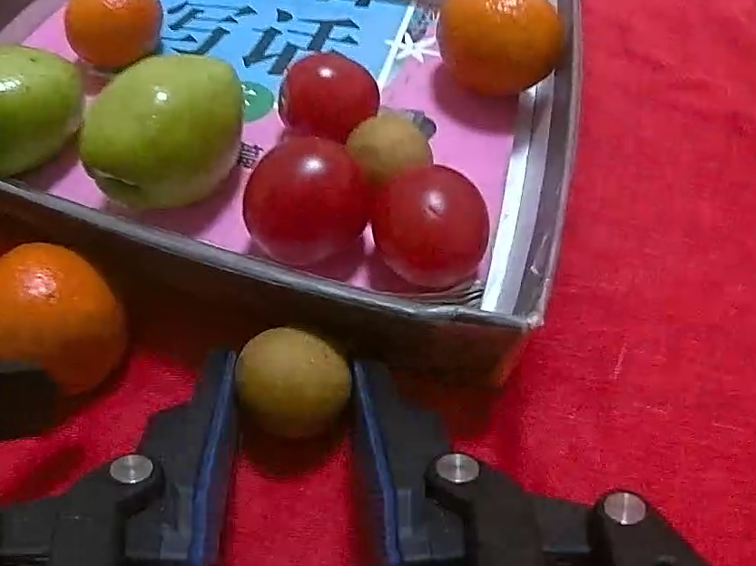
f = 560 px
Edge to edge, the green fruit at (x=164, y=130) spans 0.043 m.
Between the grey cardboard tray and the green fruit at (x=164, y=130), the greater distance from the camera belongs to the green fruit.
